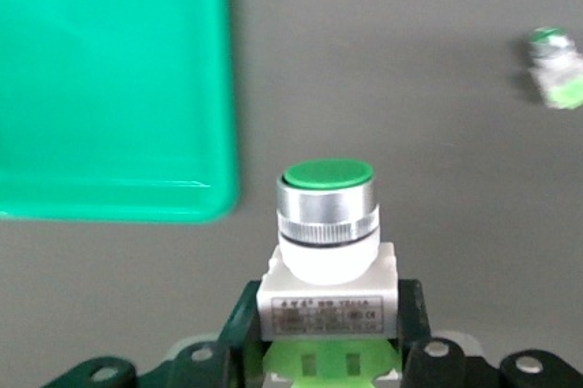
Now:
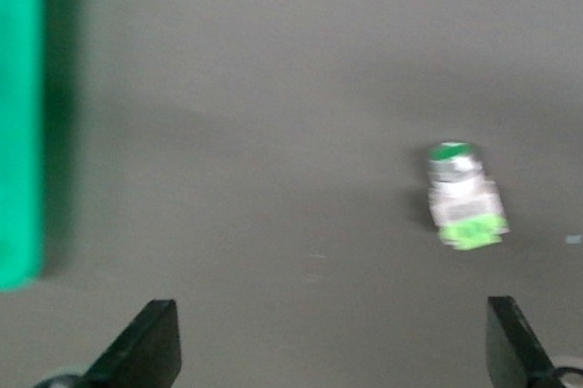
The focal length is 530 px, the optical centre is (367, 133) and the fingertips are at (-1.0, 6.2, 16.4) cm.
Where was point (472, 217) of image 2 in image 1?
[571, 81]
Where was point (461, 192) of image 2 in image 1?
[559, 64]
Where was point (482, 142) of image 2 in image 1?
[569, 25]
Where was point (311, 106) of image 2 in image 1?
[430, 23]
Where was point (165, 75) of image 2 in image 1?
[311, 21]
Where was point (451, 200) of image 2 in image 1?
[552, 71]
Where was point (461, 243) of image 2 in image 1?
[565, 103]
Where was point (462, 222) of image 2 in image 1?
[564, 86]
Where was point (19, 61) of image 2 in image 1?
[210, 46]
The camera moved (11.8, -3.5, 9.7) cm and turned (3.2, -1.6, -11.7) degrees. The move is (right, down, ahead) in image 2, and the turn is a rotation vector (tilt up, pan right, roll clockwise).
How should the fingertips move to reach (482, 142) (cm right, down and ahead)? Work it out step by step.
Same point in image 1: (569, 25)
Lens distortion: small
Without the rotation = (569, 25) rotated by (-3.2, 1.6, 11.7) degrees = (599, 99)
Disparity in x = 599 - 482 = 117 px
Pixels from centre = 599 - 367 = 232 px
Depth = (focal length * move right - pixels from centre * move ahead) / disparity = (530 * 11.8 - 232 * 9.7) / 117 = (6254 - 2250.4) / 117 = 4003.6 / 117 = 34.2 cm
Right of the camera = (x - centre x) * depth / focal length = (482 - 367) * 34.2 / 530 = 7.4 cm
Down from the camera = (y - centre y) * depth / focal length = (142 - 133) * 34.2 / 530 = 0.6 cm
From the fingertips = (right, down, depth) - fingertips = (7.4, 0.6, 34.2) - (-1.0, 6.2, 16.4) = (8.4, -5.6, 17.8) cm
Would the fingertips close on that exact spot? no
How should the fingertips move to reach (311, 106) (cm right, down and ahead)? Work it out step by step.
Same point in image 1: (430, 23)
Lens distortion: small
Without the rotation = (430, 23) rotated by (-3.2, 1.6, 11.7) degrees = (462, 69)
Disparity in x = 462 - 311 = 151 px
Pixels from centre = 462 - 367 = 95 px
Depth = (focal length * move right - pixels from centre * move ahead) / disparity = (530 * 11.8 - 95 * 9.7) / 151 = (6254 - 921.5) / 151 = 5332.5 / 151 = 35.3 cm
Right of the camera = (x - centre x) * depth / focal length = (311 - 367) * 35.3 / 530 = -3.7 cm
Down from the camera = (y - centre y) * depth / focal length = (106 - 133) * 35.3 / 530 = -1.8 cm
From the fingertips = (right, down, depth) - fingertips = (-3.7, -1.8, 35.3) - (-1.0, 6.2, 16.4) = (-2.7, -8.0, 18.9) cm
Would the fingertips close on that exact spot? no
